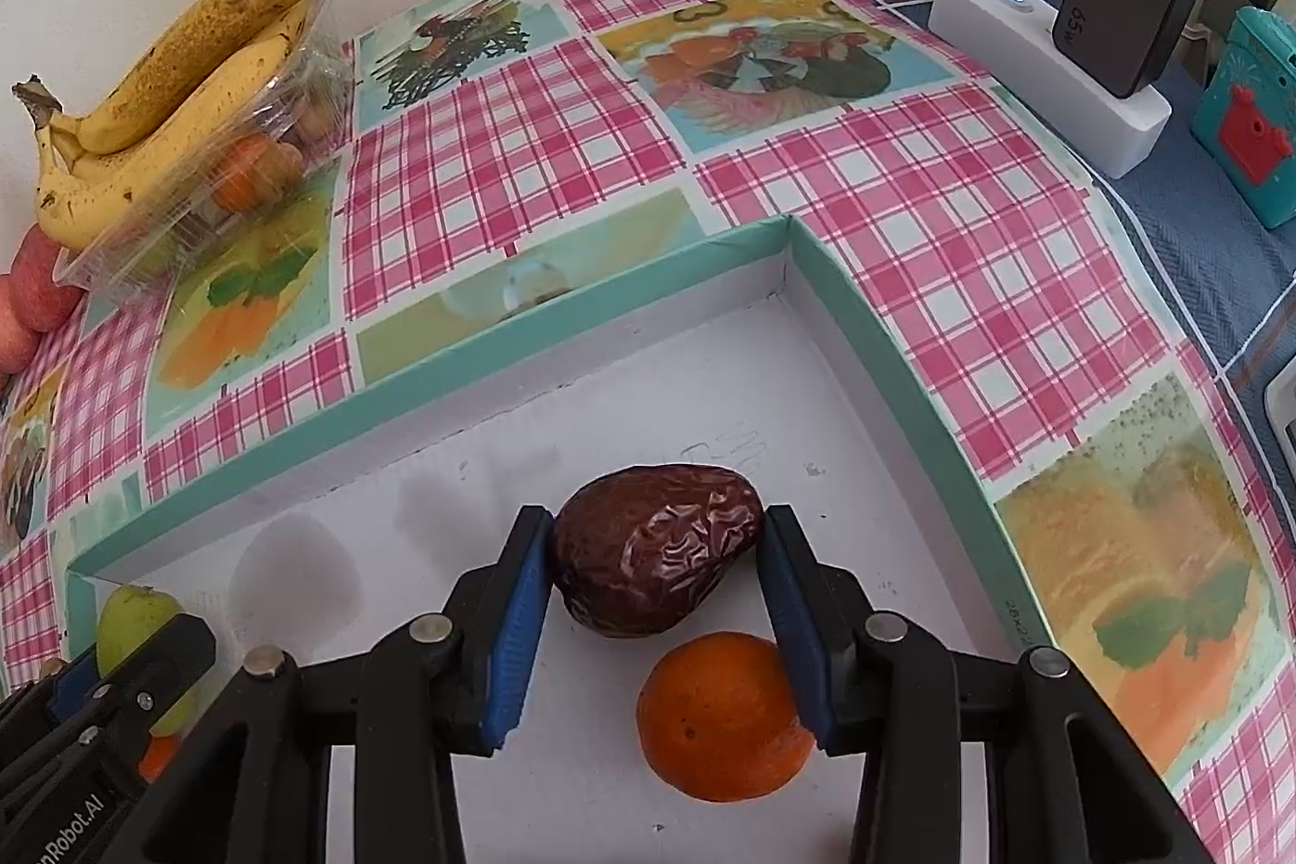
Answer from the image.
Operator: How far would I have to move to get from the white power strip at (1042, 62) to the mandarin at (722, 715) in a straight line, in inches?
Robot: Around 9.6 inches.
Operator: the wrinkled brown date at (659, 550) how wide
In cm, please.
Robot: It measures about 4.4 centimeters.
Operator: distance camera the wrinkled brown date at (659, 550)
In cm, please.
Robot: I'd estimate 10.1 centimeters.
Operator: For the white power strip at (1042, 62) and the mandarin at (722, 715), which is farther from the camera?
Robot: I think the white power strip.
